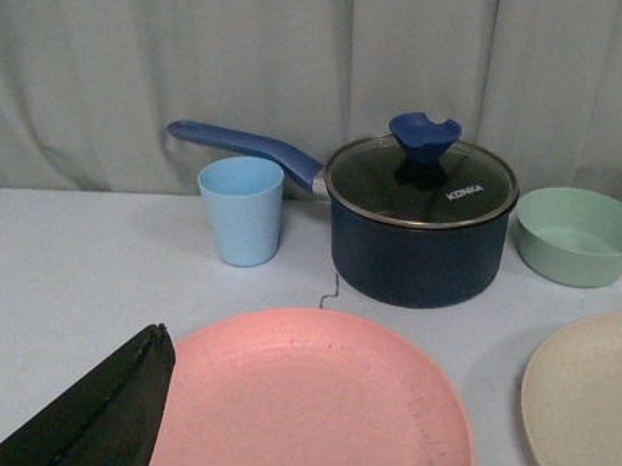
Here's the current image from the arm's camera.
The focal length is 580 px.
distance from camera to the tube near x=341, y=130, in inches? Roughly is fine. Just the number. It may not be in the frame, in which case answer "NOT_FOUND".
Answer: NOT_FOUND
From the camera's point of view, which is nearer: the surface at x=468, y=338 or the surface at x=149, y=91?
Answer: surface at x=468, y=338
